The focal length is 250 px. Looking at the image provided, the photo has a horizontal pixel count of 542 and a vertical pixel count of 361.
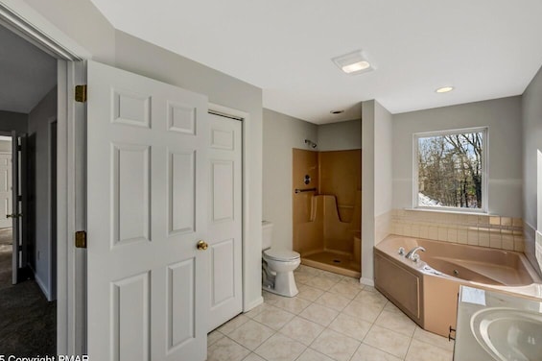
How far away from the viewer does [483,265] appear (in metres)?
2.96

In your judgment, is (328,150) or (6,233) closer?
(328,150)

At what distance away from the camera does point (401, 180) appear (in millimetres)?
3630

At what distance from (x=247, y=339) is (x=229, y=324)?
285 mm

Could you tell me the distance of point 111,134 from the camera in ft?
4.62

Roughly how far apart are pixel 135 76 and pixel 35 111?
9.04 feet

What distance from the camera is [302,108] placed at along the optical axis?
345 centimetres

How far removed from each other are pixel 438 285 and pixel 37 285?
14.9 feet

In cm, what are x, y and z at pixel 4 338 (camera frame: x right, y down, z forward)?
(-227, 134, 223)

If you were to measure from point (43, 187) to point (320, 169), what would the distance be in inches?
155

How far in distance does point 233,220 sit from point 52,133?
2.18 metres

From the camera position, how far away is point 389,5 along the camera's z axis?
131cm

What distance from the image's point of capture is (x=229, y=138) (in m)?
2.42

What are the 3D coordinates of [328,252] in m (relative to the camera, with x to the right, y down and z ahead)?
(1.00, 1.25, 4.34)

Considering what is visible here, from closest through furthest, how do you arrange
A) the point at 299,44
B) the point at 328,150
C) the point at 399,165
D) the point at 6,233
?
the point at 299,44, the point at 399,165, the point at 328,150, the point at 6,233

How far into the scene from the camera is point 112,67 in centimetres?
141

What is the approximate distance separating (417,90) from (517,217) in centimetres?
193

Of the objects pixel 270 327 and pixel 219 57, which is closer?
pixel 219 57

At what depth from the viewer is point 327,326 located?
233cm

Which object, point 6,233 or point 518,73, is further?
point 6,233

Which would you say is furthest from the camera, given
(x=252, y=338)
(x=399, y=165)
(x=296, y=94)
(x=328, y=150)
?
(x=328, y=150)

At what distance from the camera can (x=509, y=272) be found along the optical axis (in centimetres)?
277

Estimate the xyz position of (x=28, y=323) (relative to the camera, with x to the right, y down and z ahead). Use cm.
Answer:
(-228, 134, 245)
